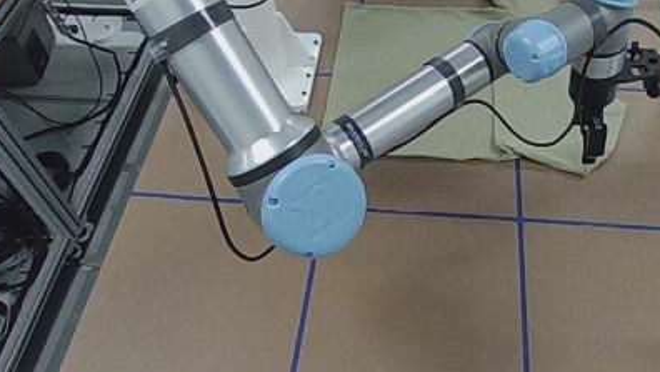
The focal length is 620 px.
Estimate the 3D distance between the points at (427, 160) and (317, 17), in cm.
57.6
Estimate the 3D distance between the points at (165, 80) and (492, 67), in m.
0.462
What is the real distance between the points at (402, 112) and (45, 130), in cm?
206.9
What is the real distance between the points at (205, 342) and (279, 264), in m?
0.196
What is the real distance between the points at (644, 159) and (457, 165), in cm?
40.9
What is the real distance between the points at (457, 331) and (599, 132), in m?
0.417
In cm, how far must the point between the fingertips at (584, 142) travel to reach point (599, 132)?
11.6
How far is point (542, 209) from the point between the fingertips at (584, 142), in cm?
22.5
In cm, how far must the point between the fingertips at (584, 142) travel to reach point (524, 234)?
23.7
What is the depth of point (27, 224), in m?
2.025
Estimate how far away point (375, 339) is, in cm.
108.9
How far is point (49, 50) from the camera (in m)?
2.579
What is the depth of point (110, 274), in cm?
116.2
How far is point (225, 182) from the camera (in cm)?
129.5
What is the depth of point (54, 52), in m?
2.600
